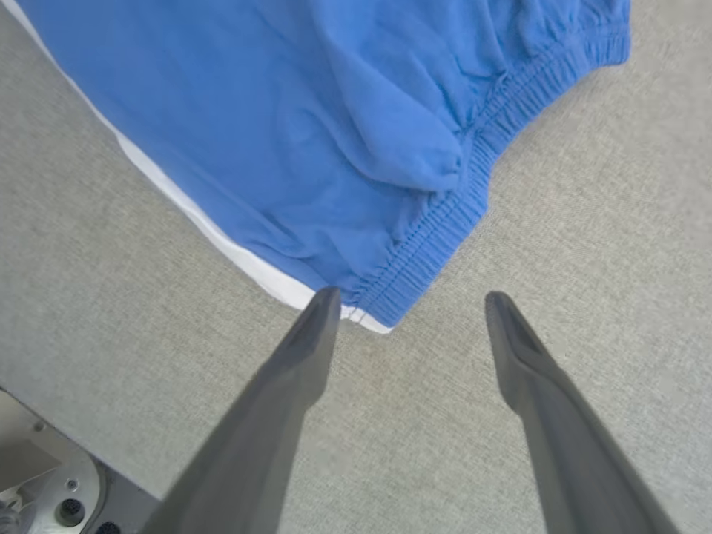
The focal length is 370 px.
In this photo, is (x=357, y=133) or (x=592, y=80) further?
(x=592, y=80)

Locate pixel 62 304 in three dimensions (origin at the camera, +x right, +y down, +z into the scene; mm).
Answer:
(-128, 16, 172)

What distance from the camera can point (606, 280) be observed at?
6.14 inches

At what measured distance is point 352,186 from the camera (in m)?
0.144

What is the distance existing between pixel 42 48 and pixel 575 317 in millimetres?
268

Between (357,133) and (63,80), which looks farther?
(63,80)

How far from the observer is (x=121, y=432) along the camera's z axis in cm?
16.7

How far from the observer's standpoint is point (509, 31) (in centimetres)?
13.2

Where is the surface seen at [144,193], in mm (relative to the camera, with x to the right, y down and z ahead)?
(-90, -32, 168)

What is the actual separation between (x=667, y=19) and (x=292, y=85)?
8.12 inches

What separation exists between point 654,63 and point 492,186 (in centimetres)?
11.8

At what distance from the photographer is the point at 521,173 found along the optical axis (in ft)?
0.528

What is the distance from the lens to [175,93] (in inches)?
6.25

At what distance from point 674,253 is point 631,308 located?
0.036m

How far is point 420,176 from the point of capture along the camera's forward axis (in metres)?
0.126

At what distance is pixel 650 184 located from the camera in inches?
6.34

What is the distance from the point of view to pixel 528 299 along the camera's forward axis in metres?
0.156

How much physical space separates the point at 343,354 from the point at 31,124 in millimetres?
172

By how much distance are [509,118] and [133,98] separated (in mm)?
155

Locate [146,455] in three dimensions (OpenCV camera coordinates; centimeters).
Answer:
(-8.9, 8.1, 16.5)
